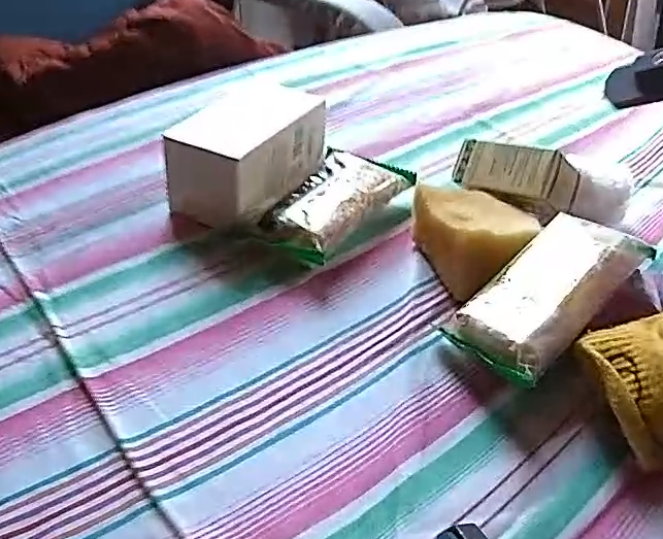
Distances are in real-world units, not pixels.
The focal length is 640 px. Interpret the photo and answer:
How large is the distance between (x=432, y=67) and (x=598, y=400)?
39.6 cm

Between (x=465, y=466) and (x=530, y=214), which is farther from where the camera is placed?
(x=530, y=214)

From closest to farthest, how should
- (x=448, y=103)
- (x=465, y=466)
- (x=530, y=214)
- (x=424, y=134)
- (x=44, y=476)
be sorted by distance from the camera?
(x=44, y=476)
(x=465, y=466)
(x=530, y=214)
(x=424, y=134)
(x=448, y=103)

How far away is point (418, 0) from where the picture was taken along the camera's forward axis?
113.9 centimetres

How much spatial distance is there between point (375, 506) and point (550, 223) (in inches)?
6.82

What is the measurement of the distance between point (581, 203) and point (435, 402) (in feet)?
0.600

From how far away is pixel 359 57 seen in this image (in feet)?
1.927

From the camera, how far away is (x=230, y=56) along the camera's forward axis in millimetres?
564

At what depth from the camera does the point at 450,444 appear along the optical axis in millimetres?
248

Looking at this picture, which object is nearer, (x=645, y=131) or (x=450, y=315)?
(x=450, y=315)

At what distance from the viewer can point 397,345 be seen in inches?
11.43

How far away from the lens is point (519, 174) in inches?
13.59

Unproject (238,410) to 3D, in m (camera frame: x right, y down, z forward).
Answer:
(-0.037, 0.058, 0.253)

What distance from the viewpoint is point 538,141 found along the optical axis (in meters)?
0.476

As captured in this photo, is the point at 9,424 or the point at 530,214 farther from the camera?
the point at 530,214

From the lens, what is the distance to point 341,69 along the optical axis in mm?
558

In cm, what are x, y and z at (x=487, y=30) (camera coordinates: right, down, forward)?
(19.5, -27.8, 69.5)

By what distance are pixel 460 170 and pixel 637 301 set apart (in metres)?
0.140

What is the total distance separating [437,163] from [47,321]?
27.8 centimetres

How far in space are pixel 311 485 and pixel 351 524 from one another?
0.071 ft

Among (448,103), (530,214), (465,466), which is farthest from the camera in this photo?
(448,103)

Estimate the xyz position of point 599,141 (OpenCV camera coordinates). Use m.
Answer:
(0.229, -0.108, 0.491)

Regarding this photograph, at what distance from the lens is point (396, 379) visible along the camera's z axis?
27.3 centimetres
